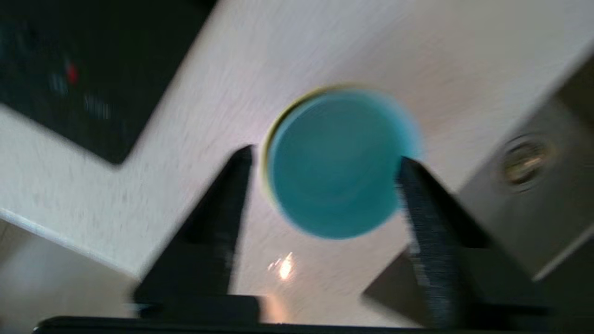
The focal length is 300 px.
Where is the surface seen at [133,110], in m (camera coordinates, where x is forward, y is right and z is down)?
(0.255, -0.141, -0.051)

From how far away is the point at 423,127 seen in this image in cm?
26.5

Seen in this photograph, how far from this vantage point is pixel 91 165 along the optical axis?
272mm

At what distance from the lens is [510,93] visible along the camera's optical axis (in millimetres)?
263

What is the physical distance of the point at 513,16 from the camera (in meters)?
0.237

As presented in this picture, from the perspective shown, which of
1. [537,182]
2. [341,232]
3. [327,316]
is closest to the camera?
[341,232]

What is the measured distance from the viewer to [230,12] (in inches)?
9.40

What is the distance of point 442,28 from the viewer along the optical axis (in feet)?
0.775

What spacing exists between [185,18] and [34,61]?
122mm

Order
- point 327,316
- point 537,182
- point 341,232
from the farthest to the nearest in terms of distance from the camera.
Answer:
point 537,182 > point 327,316 > point 341,232

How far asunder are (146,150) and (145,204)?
56 millimetres

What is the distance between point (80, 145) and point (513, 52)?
377mm

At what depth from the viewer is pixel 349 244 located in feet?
0.991

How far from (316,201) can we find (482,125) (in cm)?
16.8

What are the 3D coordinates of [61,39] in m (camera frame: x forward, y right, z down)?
(0.229, -0.183, -0.101)

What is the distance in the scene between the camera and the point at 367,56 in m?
0.251

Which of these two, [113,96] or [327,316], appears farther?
[327,316]

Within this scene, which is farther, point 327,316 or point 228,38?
point 327,316

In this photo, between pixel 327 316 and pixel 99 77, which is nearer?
pixel 99 77

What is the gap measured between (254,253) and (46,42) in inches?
9.62

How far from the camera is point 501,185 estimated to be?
1.797ft

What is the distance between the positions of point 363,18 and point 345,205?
15.3cm

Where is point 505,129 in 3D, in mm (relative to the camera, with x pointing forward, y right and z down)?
(276, 190, -38)
